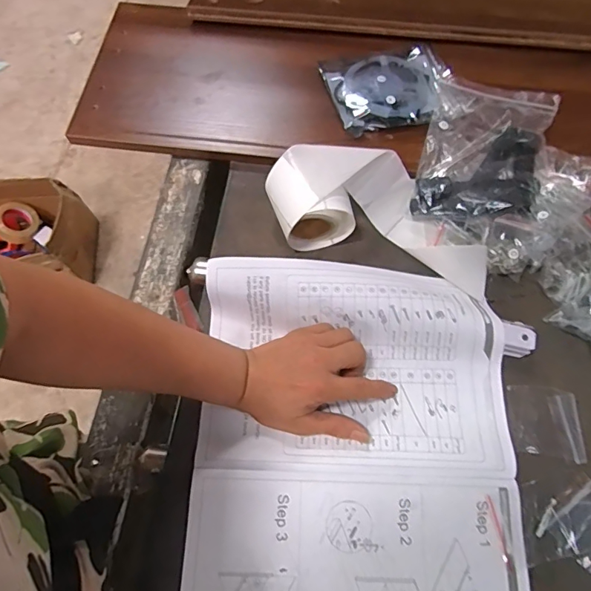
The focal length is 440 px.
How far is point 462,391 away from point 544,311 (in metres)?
0.127

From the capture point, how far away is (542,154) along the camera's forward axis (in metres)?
0.486

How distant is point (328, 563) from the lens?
36.7cm

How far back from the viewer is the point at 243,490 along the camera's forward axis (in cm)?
38.4

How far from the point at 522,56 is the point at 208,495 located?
2.054ft

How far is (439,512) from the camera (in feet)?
1.241

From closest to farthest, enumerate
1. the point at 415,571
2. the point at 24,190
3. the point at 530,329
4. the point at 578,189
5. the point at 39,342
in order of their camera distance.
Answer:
the point at 39,342
the point at 415,571
the point at 530,329
the point at 578,189
the point at 24,190

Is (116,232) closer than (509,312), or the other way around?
(509,312)

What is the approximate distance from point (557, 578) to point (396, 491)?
0.466 ft

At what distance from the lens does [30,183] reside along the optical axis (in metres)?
1.337

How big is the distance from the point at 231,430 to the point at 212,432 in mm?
17

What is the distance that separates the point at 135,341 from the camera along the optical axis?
1.058 feet

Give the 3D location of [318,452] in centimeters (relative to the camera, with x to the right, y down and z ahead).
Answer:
(2.1, 14.1, 39.7)

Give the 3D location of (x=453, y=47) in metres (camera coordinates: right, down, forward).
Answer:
(0.202, -0.318, 0.568)

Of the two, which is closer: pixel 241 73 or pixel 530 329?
pixel 530 329

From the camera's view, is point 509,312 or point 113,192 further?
point 113,192

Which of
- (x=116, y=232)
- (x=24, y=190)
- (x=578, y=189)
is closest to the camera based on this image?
(x=578, y=189)

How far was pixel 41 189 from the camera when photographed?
1.387 meters

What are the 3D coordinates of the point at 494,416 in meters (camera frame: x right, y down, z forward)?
(0.183, 0.111, 0.408)

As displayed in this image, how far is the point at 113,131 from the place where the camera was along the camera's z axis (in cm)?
52.3

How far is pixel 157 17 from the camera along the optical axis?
60.1 cm

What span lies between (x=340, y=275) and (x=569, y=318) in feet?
0.746

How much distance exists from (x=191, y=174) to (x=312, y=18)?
27.0cm
